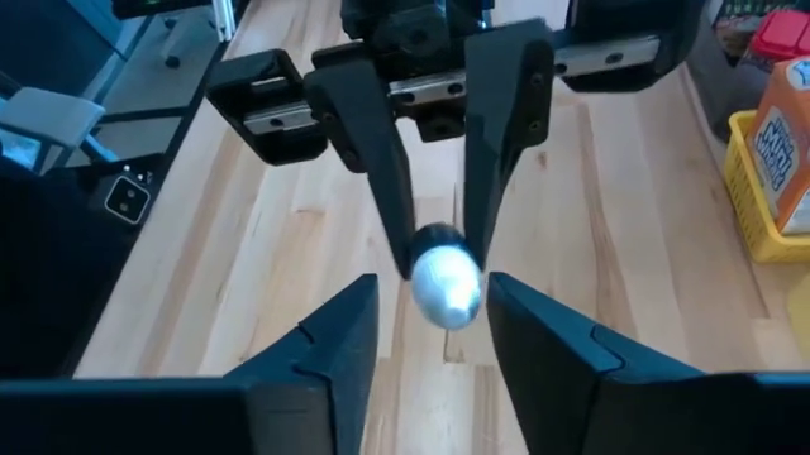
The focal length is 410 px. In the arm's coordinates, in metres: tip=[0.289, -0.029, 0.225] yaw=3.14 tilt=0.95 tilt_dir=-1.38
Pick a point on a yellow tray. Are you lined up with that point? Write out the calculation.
Yellow tray: at (775, 248)
Going straight down, the gripper lands at: (441, 294)
Error right in the image: about 0.196 m
Error up in the image: about 0.091 m
Image right, in the arm's axes = (cos(yaw), sin(yaw)) = (cos(3.14), sin(3.14)) = (-1.000, 0.002)
Image up, in the arm's axes = (-sin(yaw), cos(yaw)) = (-0.002, -1.000)
Move = error right * image right + error up * image up = 0.196 * (-1.000, 0.002) + 0.091 * (-0.002, -1.000) = (-0.196, -0.091) m
Goal = tip + move = (0.289, -0.029) + (-0.196, -0.091) = (0.093, -0.120) m
Distance to move = sqrt((-0.196)^2 + (-0.091)^2) = 0.216 m
Lined up (within 0.02 m)? 0.216 >= 0.02, so no
